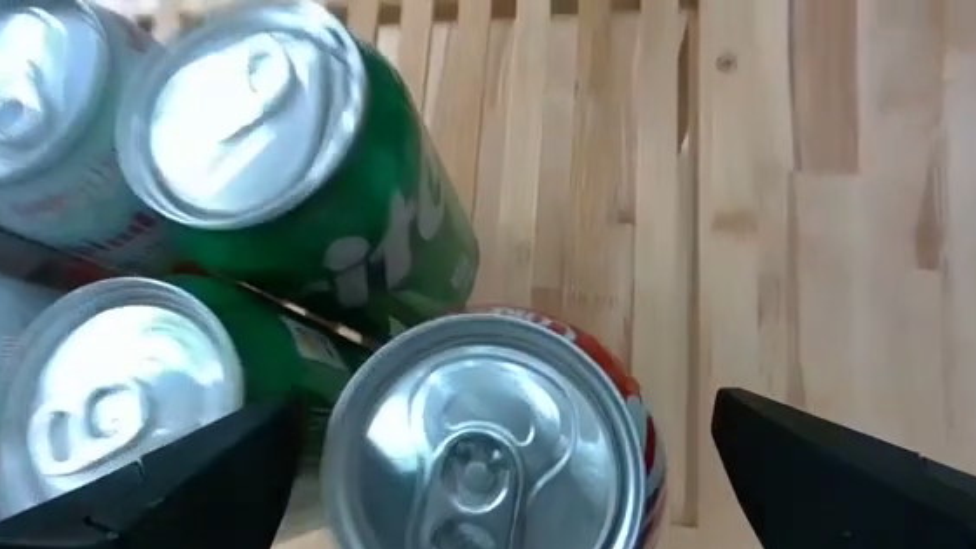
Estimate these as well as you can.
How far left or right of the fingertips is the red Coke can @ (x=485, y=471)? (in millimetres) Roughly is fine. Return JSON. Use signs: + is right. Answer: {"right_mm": -6}
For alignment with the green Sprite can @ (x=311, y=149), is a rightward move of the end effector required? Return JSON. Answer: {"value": false}
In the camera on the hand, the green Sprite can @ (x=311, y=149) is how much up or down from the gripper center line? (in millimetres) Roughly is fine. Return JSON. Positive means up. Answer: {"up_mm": 49}
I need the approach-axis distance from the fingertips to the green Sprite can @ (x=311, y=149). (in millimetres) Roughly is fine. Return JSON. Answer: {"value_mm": 17}
